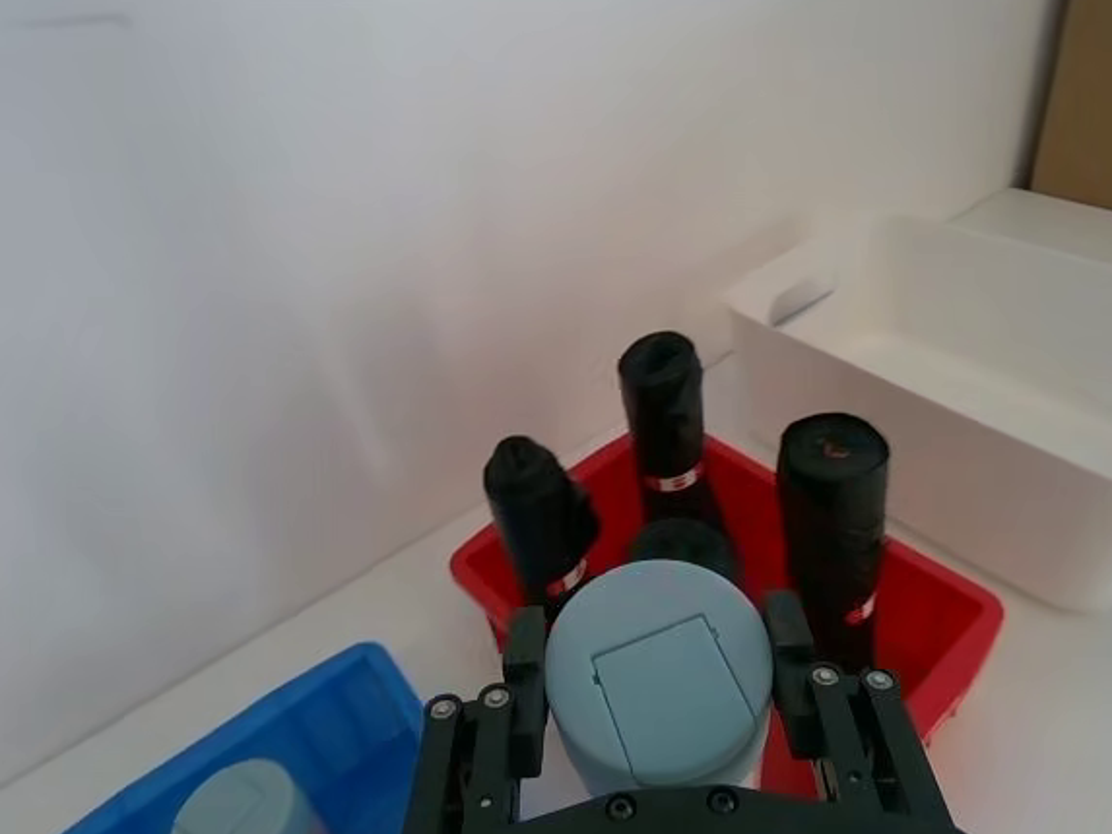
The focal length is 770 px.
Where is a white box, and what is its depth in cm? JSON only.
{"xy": [1054, 390], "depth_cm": 56.5}
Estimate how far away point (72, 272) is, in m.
0.34
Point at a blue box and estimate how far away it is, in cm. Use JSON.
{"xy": [342, 728], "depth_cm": 39.1}
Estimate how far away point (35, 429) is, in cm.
35.8
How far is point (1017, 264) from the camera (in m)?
0.55
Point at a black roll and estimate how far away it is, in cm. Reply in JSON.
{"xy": [546, 516], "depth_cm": 34.9}
